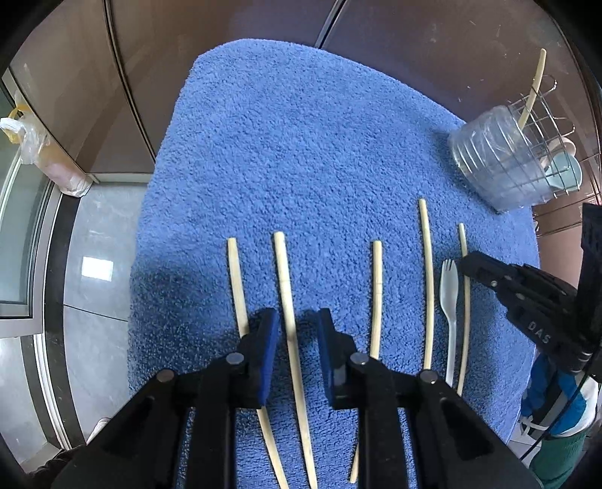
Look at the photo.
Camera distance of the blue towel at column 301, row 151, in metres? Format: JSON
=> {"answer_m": 0.146}
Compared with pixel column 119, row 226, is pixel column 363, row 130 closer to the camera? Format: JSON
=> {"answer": true}
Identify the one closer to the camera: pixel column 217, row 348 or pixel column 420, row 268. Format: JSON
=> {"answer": "pixel column 217, row 348"}
